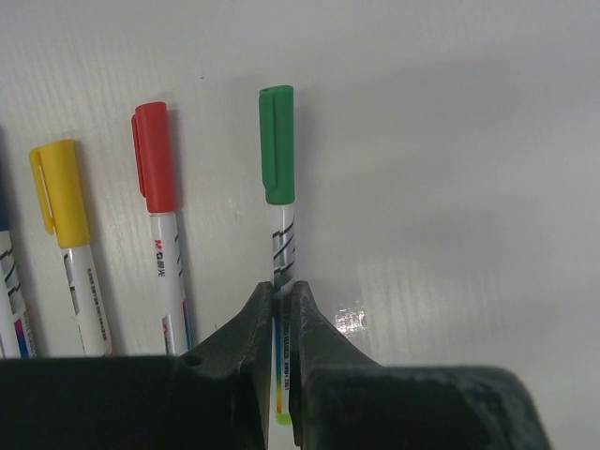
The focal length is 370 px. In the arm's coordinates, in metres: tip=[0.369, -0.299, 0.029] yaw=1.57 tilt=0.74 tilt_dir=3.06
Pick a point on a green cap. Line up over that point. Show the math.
Green cap: pixel (276, 100)
Going straight down, the gripper lands at: (284, 289)
Error right in the image ~ -0.003 m
Error up in the image ~ 0.069 m
Image right, in the arm's axes = (cos(yaw), sin(yaw)) = (cos(1.57), sin(1.57)) = (0.001, 1.000)
Image up, in the arm's axes = (-sin(yaw), cos(yaw)) = (-1.000, 0.001)
Move = error right * image right + error up * image up = -0.003 * (0.001, 1.000) + 0.069 * (-1.000, 0.001) = (-0.069, -0.003) m
New position = tip + move = (0.369, -0.299) + (-0.069, -0.003) = (0.300, -0.302) m
Distance to move = sqrt((-0.069)**2 + (-0.003)**2) = 0.069 m
Already lined up (within 0.02 m)? 0.069 >= 0.02, so no
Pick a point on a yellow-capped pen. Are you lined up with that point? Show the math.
Yellow-capped pen: pixel (52, 159)
Going straight down, the gripper lands at: (284, 289)
Error right in the image ~ -0.086 m
Error up in the image ~ 0.051 m
Image right, in the arm's axes = (cos(yaw), sin(yaw)) = (cos(1.57), sin(1.57)) = (0.001, 1.000)
Image up, in the arm's axes = (-sin(yaw), cos(yaw)) = (-1.000, 0.001)
Move = error right * image right + error up * image up = -0.086 * (0.001, 1.000) + 0.051 * (-1.000, 0.001) = (-0.051, -0.086) m
New position = tip + move = (0.369, -0.299) + (-0.051, -0.086) = (0.318, -0.385) m
Distance to move = sqrt((-0.051)**2 + (-0.086)**2) = 0.100 m
Lined up (within 0.02 m)? 0.100 >= 0.02, so no
